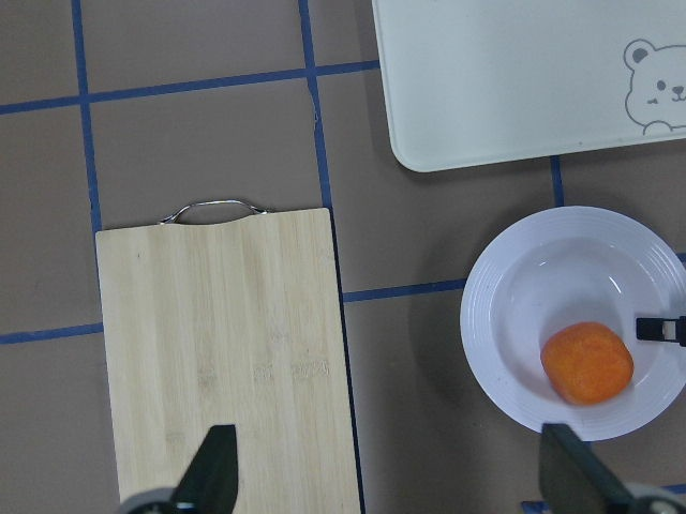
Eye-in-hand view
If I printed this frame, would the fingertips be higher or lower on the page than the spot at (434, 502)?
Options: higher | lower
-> higher
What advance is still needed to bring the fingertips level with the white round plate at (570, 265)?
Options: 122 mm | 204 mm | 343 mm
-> 343 mm
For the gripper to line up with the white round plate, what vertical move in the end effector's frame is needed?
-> 13 mm up.
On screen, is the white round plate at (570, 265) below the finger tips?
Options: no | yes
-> no
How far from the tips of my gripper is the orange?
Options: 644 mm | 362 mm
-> 362 mm
